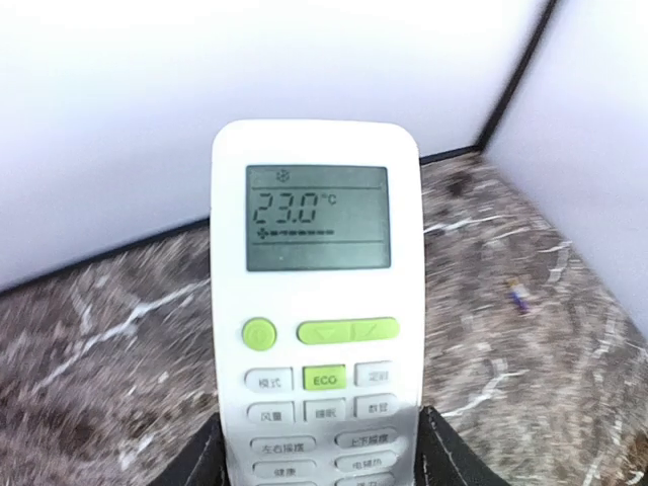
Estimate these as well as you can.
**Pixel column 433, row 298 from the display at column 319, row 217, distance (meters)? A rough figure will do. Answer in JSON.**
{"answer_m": 0.41}

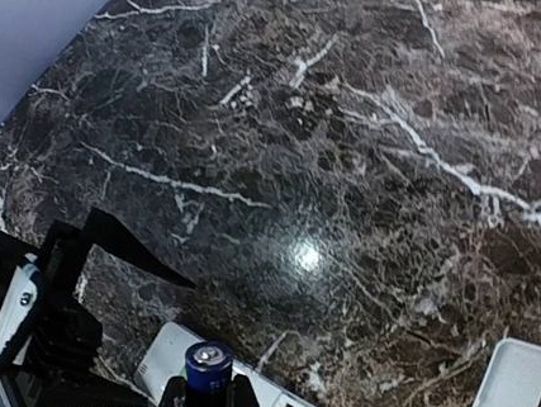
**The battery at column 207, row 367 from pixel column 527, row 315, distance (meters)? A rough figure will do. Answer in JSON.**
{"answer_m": 0.21}

